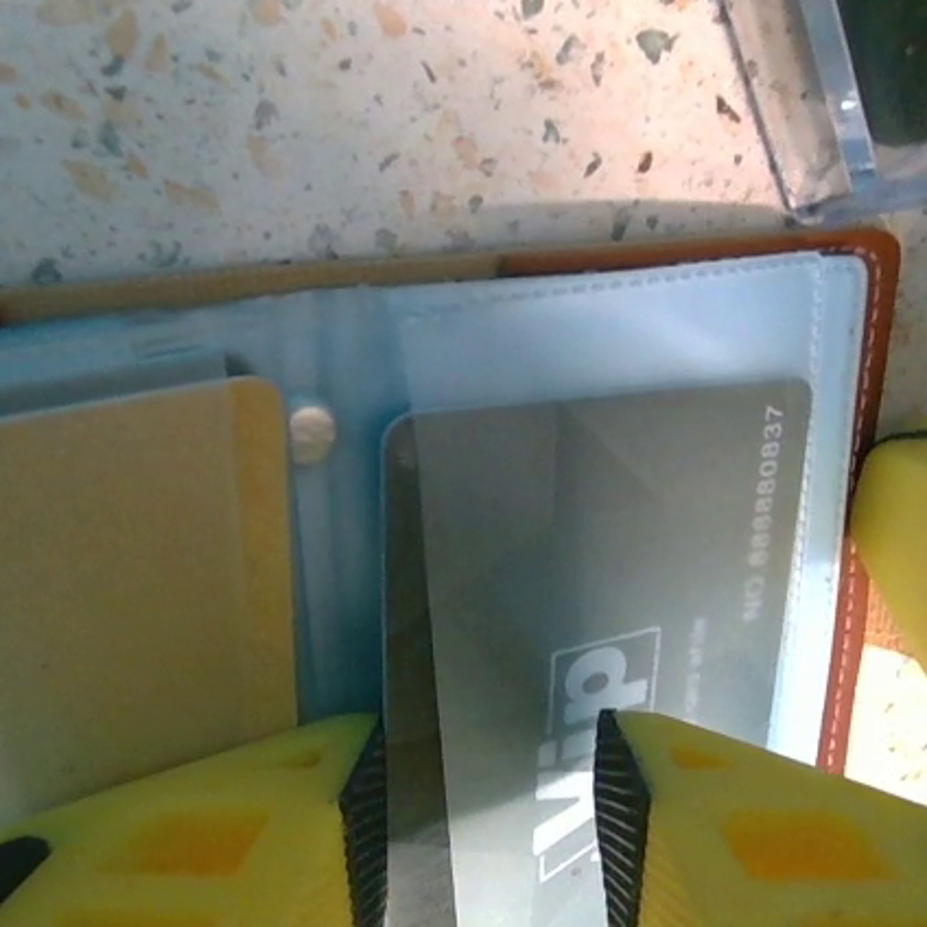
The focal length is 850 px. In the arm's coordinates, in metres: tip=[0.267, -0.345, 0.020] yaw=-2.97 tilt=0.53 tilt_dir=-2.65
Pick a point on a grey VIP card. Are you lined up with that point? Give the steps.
Grey VIP card: at (589, 556)
Going straight down, the gripper lands at: (496, 753)
Offset right in the image: about 0.010 m
Offset up in the image: about 0.022 m
Image right, in the arm's axes = (cos(yaw), sin(yaw)) = (cos(-2.97), sin(-2.97)) = (-0.985, -0.171)
Image up, in the arm's axes = (-sin(yaw), cos(yaw)) = (0.171, -0.985)
Move = offset right * image right + offset up * image up = 0.010 * (-0.985, -0.171) + 0.022 * (0.171, -0.985) = (-0.006, -0.023) m
Target = tip + move = (0.267, -0.345) + (-0.006, -0.023) = (0.261, -0.368) m
Length of the move = sqrt((-0.006)^2 + (-0.023)^2) = 0.024 m
Lined up (within 0.02 m)? 0.024 >= 0.02, so no
